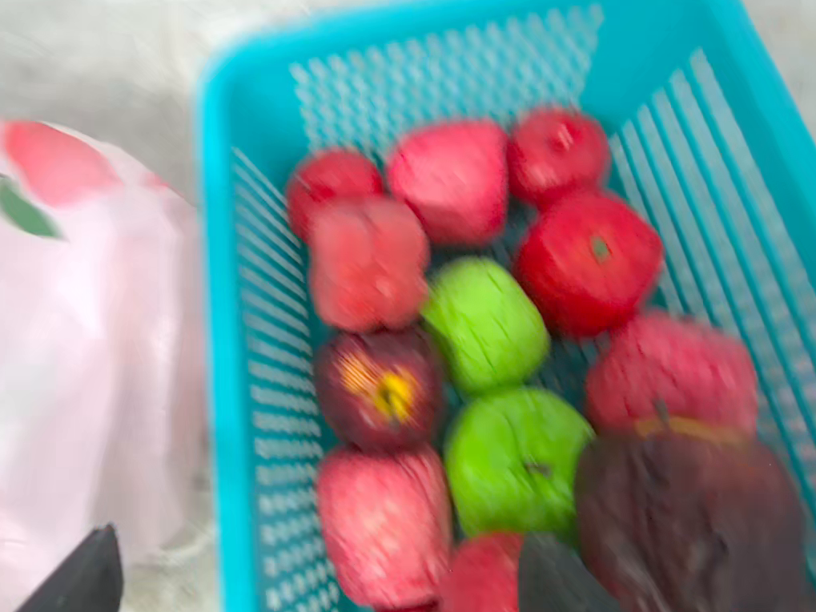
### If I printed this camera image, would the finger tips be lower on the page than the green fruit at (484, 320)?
Yes.

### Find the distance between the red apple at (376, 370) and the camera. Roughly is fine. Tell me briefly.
243 millimetres from the camera.

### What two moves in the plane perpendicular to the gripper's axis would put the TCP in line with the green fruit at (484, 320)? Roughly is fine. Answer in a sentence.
Move 71 millimetres right and 53 millimetres down.

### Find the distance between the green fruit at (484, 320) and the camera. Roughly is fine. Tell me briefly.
257 millimetres from the camera.

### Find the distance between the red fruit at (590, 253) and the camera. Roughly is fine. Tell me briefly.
262 millimetres from the camera.

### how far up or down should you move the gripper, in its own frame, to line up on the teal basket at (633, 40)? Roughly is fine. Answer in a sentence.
It's 56 millimetres up in the gripper's frame.

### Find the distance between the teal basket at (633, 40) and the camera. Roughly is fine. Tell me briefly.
285 millimetres from the camera.

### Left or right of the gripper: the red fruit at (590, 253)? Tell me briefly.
Hmm, right.

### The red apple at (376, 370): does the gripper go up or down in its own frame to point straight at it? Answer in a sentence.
In the gripper's own frame, pointing straight at the red apple at (376, 370) requires the gripper to move down.

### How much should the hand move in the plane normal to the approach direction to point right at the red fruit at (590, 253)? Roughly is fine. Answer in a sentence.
The gripper should go 124 millimetres right and 28 millimetres down.

